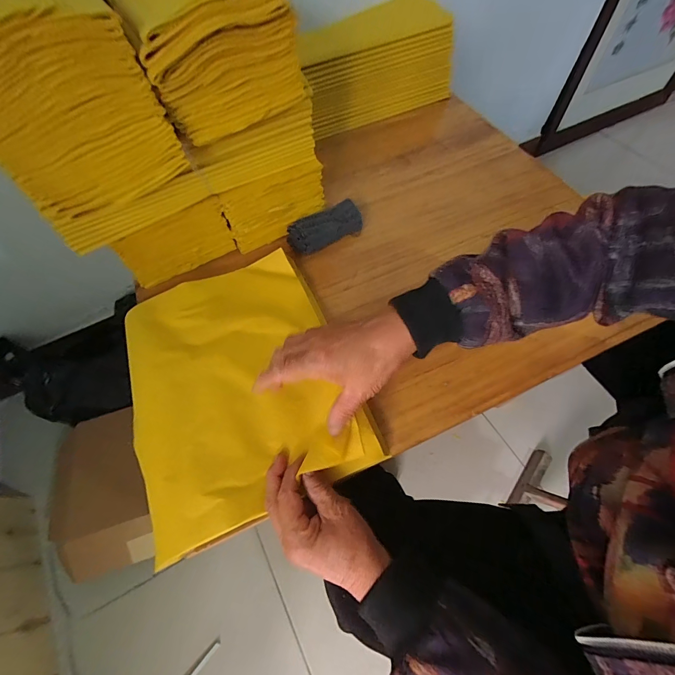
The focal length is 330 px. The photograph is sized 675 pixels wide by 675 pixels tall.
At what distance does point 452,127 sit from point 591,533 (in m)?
0.642

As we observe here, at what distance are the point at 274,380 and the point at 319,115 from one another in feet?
1.682

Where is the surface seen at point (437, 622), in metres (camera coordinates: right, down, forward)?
(0.074, 0.211, 0.243)

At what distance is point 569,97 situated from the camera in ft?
3.667

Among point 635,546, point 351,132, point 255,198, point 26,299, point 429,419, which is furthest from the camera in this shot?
point 26,299

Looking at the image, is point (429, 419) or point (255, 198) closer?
point (429, 419)

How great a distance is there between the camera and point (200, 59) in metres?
0.283

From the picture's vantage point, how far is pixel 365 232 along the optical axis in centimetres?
49.4

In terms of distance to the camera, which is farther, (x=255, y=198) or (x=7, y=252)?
(x=7, y=252)

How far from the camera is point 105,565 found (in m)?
0.617

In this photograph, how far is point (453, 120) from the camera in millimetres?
615

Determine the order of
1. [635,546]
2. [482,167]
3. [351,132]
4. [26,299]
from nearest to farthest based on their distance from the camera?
[635,546] → [482,167] → [351,132] → [26,299]

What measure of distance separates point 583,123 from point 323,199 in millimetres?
1399

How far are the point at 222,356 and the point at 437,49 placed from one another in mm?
659

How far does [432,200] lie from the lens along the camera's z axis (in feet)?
1.710

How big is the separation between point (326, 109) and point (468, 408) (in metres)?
0.548

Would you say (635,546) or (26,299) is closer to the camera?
(635,546)

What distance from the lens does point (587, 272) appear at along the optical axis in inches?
10.29

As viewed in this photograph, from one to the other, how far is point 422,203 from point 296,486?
44.6cm

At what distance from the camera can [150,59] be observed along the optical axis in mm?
272

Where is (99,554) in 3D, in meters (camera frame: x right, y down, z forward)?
(-0.451, 0.412, 0.620)

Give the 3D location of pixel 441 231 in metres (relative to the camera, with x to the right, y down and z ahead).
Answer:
(0.156, -0.158, 0.488)

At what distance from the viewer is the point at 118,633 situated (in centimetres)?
64.3
